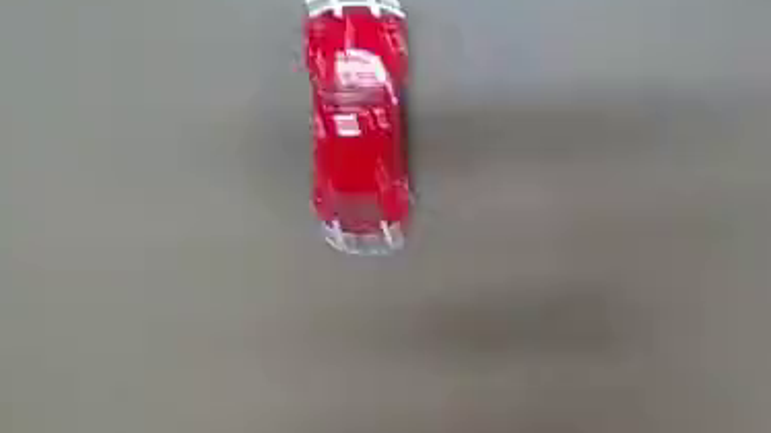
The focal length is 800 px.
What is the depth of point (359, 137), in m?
0.361
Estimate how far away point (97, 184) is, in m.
0.395
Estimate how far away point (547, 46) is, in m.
0.370
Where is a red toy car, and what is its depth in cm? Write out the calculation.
Location: (357, 54)
Endpoints: (314, 121), (402, 119)
Apparent size = sqrt((402 - 314)**2 + (121 - 119)**2) = 88 px
Actual size ~ 4.0 cm
Depth = focal length * actual size / apparent size = 800 * 4.0 / 88 = 36.4 cm
